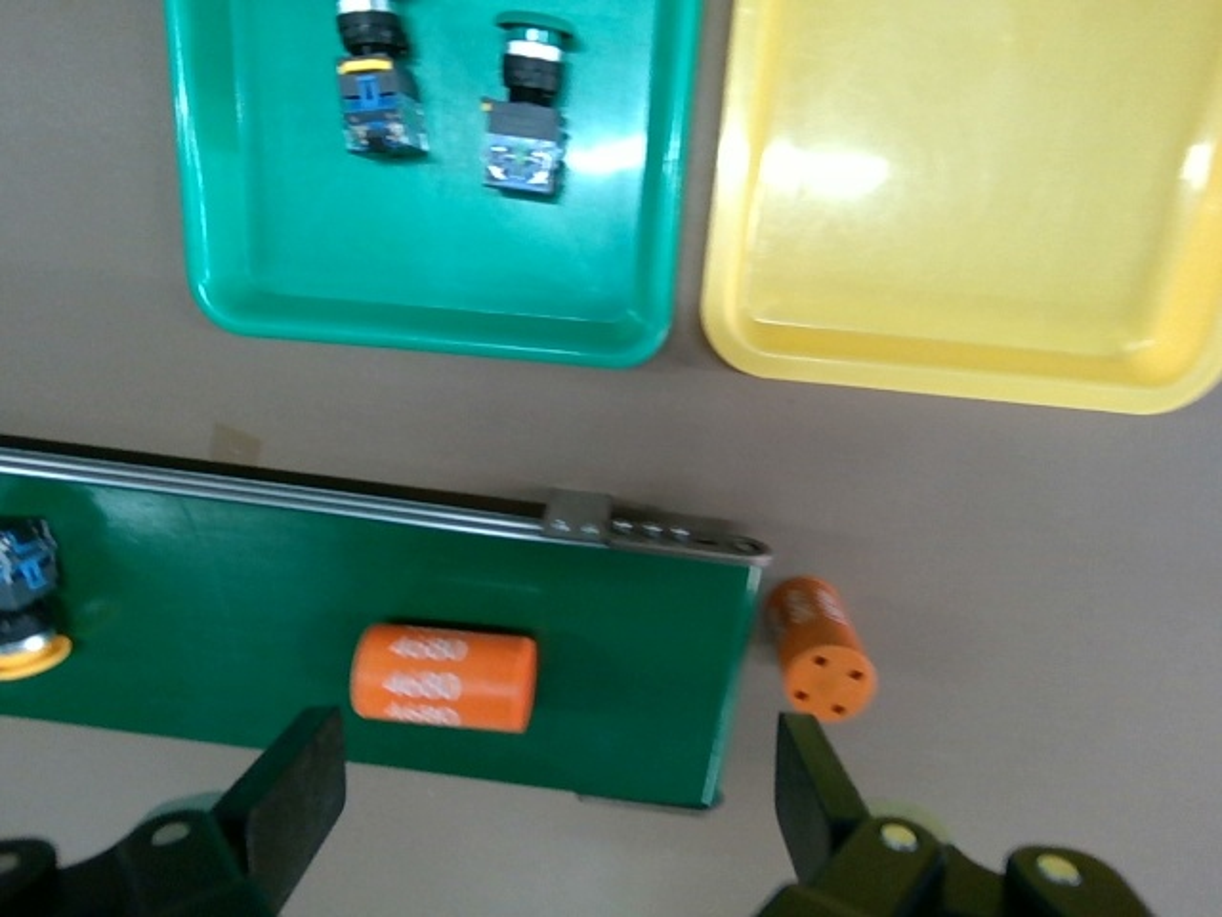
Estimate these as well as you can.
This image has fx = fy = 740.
Query: Give the true size of the orange cylinder @ (x=430, y=677) along its longest axis. Measure in cm. Roughly is fine.
Result: Around 9 centimeters.
Query: How broad is the orange cylinder @ (x=430, y=677)? Measure in cm. Roughly is fine.
Result: Around 5 centimeters.
Query: Could you estimate how far the orange cylinder @ (x=430, y=677) is from the camera? Measure in cm. Roughly is fine.
Result: Around 36 centimeters.
